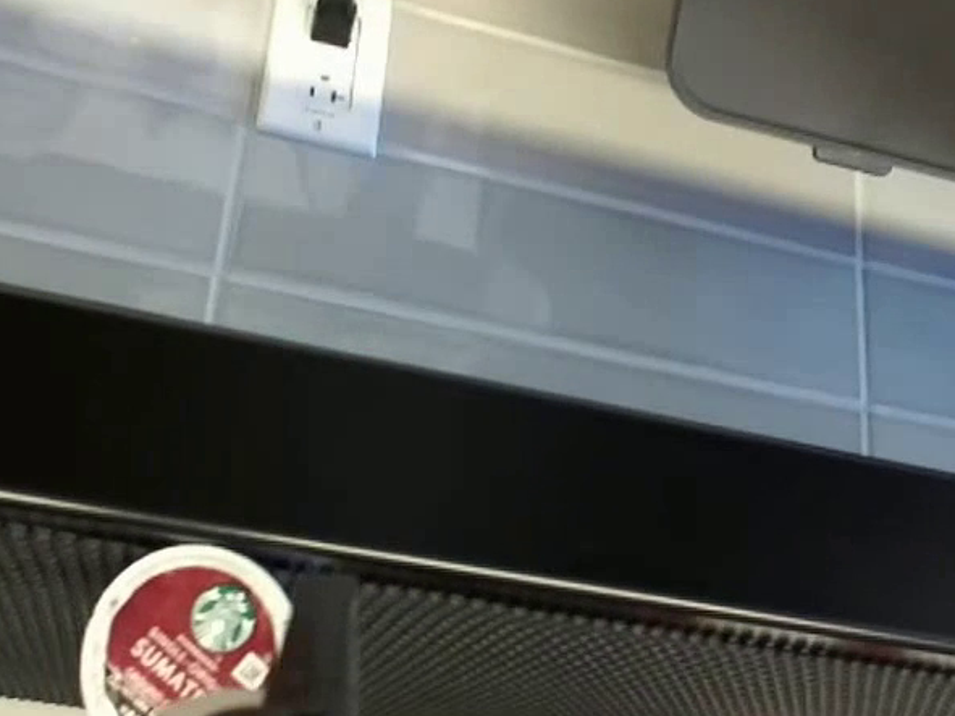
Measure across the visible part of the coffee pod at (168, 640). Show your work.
Physical span ~ 4.8 cm
Opposite edges: (81, 682), (279, 587)
Span in the image = sqrt((279 - 81)**2 + (682 - 587)**2) = 220 px
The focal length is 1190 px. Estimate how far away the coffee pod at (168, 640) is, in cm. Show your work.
Distance = focal length * physical span / span in the image = 1190 * 4.8 / 220 = 26.0 cm
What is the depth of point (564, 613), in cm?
29.0
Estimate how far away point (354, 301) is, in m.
0.658
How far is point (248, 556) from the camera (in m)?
0.264
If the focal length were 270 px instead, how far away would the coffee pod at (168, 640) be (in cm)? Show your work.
Distance = focal length * physical span / span in the image = 270 * 4.8 / 220 = 5.9 cm
